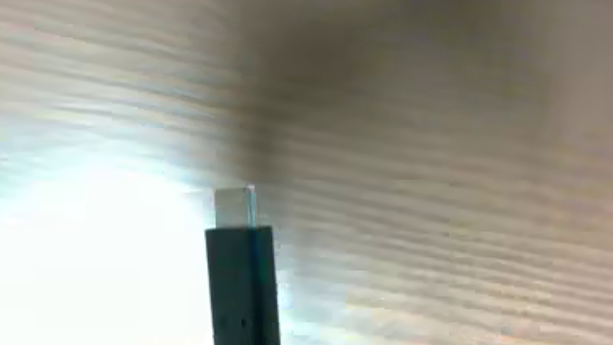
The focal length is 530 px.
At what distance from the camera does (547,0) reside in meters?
0.166

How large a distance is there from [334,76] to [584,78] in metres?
0.075

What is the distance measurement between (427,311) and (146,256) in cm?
9.1

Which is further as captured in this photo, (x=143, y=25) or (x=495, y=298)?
(x=495, y=298)

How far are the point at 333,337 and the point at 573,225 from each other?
0.271ft

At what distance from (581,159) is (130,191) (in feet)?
0.453

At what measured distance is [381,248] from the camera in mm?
168

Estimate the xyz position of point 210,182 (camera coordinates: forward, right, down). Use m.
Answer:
(0.158, -0.030, 0.003)

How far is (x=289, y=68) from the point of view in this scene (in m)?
0.158

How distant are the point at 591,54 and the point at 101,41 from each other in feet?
0.474

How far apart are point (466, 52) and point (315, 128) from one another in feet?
0.162

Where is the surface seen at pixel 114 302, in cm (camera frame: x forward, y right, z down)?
(15.9, -6.1, 4.1)

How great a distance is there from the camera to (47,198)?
0.501 ft

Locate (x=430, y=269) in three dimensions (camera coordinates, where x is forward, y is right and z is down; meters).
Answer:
(0.170, 0.038, 0.031)

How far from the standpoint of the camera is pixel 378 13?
16.0 cm

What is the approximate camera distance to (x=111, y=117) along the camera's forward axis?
0.153 meters

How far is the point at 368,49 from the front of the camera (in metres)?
0.161

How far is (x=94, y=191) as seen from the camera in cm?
15.4

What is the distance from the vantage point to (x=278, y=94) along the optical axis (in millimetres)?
159
